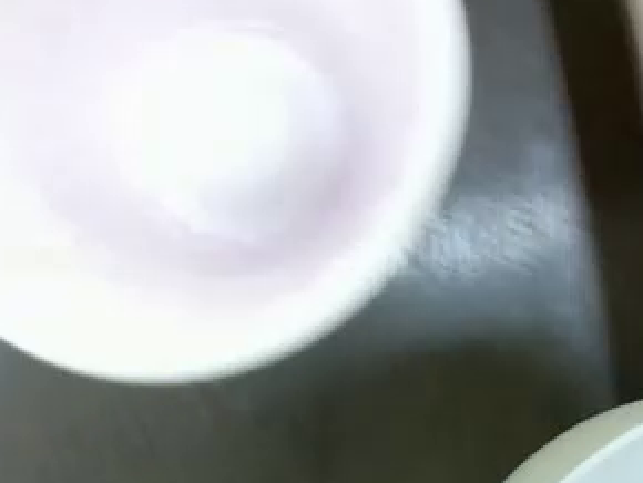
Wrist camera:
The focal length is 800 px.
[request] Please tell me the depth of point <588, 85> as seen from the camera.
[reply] about 9.5 inches
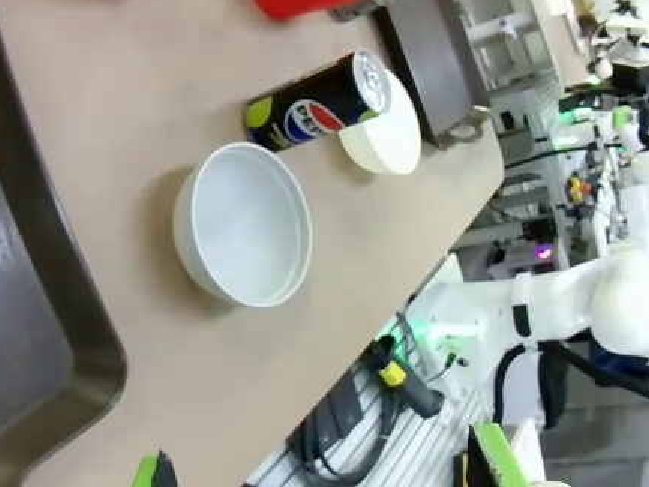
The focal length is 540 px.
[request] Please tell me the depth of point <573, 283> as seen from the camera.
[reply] about 32.9 inches
